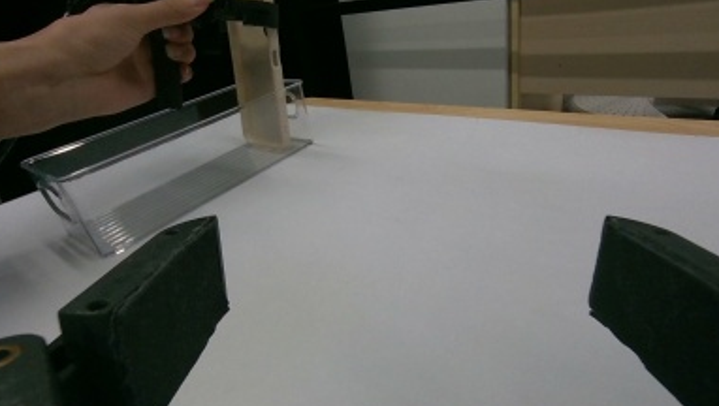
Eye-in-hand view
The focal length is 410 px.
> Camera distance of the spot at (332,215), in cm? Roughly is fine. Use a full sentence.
Looking through the camera, the spot at (332,215) is about 33 cm away.
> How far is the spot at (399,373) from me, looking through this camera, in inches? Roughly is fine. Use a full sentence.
Looking through the camera, the spot at (399,373) is about 8 in away.
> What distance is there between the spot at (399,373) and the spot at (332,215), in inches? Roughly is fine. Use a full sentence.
A string stretched from the spot at (399,373) to the spot at (332,215) would measure 6 in.
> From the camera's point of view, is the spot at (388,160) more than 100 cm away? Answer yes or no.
no
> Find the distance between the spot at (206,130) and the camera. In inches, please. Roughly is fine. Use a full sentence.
In this image, the depth of the spot at (206,130) is roughly 15 in.
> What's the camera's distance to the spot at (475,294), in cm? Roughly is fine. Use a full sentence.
Relative to the camera, the spot at (475,294) sits at a depth of 23 cm.
